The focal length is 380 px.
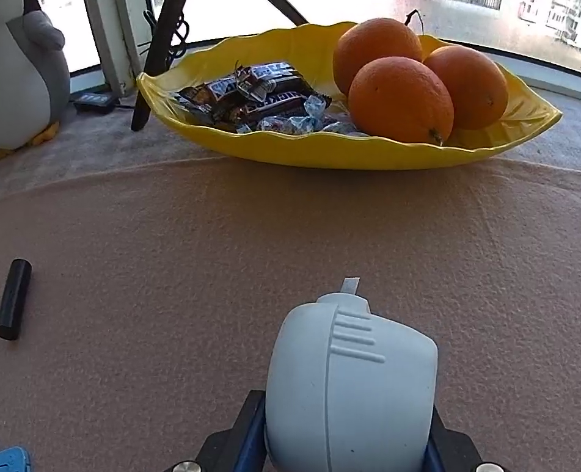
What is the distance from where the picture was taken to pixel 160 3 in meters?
0.35

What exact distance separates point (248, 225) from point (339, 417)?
14.9 cm

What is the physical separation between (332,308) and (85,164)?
278 mm

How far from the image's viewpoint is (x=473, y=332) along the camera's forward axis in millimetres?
163

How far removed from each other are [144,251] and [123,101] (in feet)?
0.80

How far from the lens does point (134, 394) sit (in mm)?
155

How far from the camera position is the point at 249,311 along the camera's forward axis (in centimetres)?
18.1

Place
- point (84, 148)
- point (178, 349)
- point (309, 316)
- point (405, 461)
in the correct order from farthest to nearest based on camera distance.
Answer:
1. point (84, 148)
2. point (178, 349)
3. point (309, 316)
4. point (405, 461)

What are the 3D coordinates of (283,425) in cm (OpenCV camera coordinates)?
(-0.3, 4.8, 8.8)

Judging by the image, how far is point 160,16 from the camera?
0.27 m

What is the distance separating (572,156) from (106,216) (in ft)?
1.26

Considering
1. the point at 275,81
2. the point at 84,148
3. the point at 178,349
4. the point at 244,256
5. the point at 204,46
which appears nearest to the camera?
the point at 178,349

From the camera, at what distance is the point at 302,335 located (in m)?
0.10

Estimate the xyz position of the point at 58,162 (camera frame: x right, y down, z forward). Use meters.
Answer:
(-0.218, -0.078, 0.305)

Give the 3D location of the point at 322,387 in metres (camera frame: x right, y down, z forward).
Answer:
(0.008, 0.038, 0.089)

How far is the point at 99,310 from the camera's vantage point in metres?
0.19

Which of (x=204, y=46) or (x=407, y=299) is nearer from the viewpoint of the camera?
(x=407, y=299)

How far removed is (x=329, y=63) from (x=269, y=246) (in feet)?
0.68

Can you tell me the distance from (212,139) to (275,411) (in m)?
0.16

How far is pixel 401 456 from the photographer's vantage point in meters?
0.08

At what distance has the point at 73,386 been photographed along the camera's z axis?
15.8 centimetres

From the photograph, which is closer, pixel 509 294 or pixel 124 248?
pixel 509 294

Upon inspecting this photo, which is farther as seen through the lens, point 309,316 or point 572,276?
point 572,276
